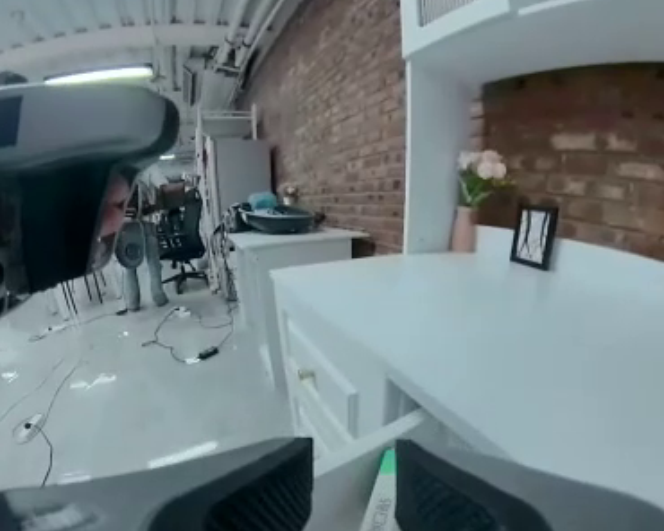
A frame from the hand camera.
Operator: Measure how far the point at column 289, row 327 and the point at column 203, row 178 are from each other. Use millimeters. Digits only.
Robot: 2845
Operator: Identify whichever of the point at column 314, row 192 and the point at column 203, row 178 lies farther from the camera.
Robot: point at column 203, row 178
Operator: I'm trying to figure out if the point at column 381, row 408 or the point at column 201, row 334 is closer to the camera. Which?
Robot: point at column 381, row 408
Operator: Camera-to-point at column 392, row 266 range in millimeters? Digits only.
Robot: 589
